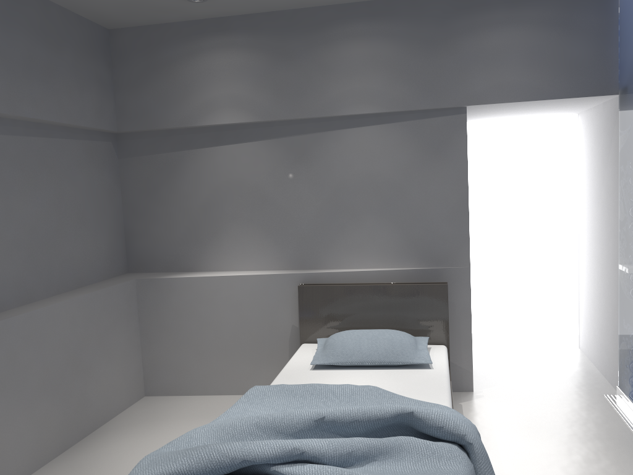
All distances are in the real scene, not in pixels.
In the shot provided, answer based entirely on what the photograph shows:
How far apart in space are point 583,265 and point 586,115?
1215mm

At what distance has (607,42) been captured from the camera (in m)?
3.50

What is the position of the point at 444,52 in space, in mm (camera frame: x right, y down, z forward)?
(860, -1237, 3676)

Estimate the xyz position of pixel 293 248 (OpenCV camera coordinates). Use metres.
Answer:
(-0.17, 0.08, 4.07)

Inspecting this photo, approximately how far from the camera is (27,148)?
333cm

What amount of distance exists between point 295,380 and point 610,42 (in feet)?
9.48

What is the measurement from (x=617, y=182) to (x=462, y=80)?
48.5 inches

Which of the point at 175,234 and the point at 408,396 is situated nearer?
the point at 408,396

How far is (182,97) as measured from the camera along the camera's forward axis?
159 inches

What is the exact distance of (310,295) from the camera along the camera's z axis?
3851 millimetres

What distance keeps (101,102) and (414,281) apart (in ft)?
8.46

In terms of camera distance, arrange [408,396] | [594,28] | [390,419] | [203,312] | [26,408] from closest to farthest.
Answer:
[390,419] < [408,396] < [26,408] < [594,28] < [203,312]

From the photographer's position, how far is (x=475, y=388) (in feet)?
13.0

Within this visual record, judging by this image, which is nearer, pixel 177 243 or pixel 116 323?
pixel 116 323

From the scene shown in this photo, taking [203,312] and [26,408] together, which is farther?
[203,312]

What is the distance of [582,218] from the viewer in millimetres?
4544

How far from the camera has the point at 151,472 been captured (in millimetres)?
1962

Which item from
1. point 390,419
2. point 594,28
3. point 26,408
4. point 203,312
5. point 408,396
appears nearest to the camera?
point 390,419

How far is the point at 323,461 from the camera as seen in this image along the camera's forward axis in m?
2.01

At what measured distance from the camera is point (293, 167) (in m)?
4.01

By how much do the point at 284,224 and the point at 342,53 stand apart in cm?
128

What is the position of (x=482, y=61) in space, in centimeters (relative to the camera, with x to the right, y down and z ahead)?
(110, -117, 364)

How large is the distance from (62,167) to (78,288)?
32.4 inches
